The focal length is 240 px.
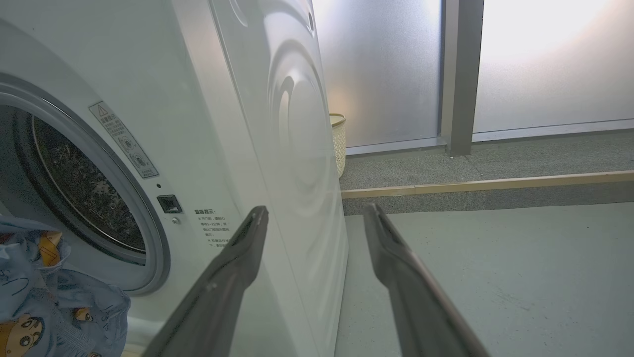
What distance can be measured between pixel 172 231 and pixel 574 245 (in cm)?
105.1

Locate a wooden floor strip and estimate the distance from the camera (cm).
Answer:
(486, 184), 87.2 cm

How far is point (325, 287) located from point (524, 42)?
3.810 ft

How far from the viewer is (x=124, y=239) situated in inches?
19.00

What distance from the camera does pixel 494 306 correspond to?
595 millimetres

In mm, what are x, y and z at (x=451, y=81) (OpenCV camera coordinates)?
(537, -378, 940)

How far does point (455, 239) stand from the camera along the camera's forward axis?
0.81 m

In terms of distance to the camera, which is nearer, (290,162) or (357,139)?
(290,162)

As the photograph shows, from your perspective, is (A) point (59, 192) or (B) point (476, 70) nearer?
(A) point (59, 192)

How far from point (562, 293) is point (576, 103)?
862 millimetres

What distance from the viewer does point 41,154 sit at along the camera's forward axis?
40.8 cm

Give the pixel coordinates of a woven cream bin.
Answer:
(338, 143)

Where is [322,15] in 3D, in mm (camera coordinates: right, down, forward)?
(31, -648, 962)

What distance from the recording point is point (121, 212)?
0.49 meters

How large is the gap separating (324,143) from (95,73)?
40.3 centimetres

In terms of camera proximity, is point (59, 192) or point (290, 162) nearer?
point (290, 162)

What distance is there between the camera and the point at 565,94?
0.96 metres

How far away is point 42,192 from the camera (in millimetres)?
412

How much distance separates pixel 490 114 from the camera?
41.69 inches
